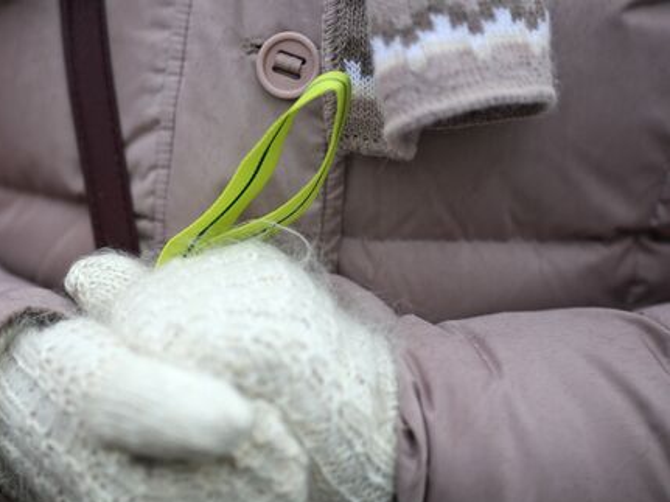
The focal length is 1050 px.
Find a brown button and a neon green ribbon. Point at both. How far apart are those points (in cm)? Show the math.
Brown button: pixel (288, 64), depth ≈ 46.7 cm
Neon green ribbon: pixel (260, 176), depth ≈ 46.1 cm
Difference in the image plane ≈ 5.2 cm
Depth difference = 46.7 − 46.1 = 0.6 cm
Straight-line distance = √(difference in the image plane² + depth difference²) = √(5.2² + 0.6²) = 5.2 cm
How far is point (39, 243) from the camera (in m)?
0.533
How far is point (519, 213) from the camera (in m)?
0.473
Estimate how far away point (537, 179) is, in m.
0.465
